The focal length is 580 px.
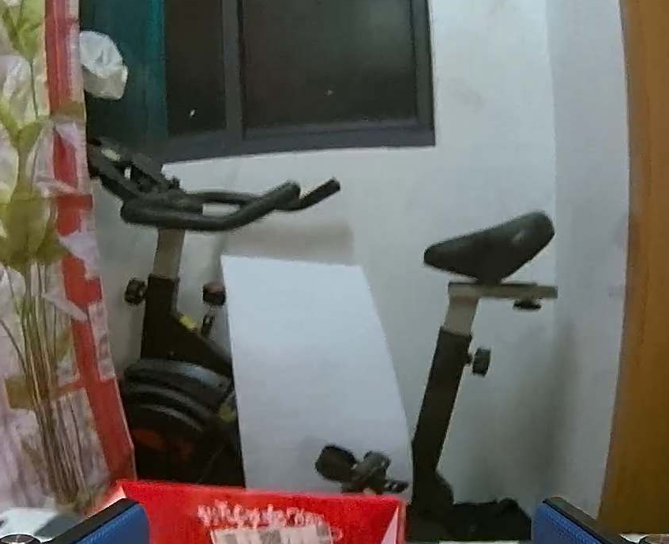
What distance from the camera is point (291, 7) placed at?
144.9 centimetres

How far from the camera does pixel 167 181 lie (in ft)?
3.87

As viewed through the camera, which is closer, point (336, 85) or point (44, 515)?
point (44, 515)

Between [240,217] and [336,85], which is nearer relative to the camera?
[240,217]

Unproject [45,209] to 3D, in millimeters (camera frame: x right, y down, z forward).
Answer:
(-468, -115, 879)

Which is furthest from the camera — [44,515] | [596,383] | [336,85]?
[336,85]

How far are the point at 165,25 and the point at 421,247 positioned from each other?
0.98m

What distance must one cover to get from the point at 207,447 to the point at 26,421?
434 mm

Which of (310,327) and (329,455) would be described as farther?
(310,327)

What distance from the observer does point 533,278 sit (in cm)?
127.9

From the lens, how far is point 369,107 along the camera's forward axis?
145.6 cm

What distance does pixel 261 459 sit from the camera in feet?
3.43

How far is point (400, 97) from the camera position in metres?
1.44

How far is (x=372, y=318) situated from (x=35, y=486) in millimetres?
743

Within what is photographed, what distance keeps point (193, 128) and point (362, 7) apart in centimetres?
55.7

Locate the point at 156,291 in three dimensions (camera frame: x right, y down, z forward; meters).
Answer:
(-0.356, 0.033, 1.149)

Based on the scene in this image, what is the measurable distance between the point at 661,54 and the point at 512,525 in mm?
1099

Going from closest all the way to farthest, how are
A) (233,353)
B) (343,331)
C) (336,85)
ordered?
1. (233,353)
2. (343,331)
3. (336,85)

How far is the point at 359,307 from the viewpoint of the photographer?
4.095 ft

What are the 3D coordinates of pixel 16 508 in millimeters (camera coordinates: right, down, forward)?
(-482, 335, 740)

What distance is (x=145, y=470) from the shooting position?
1198 mm

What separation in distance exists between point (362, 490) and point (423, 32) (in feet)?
3.54

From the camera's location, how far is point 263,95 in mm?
1492
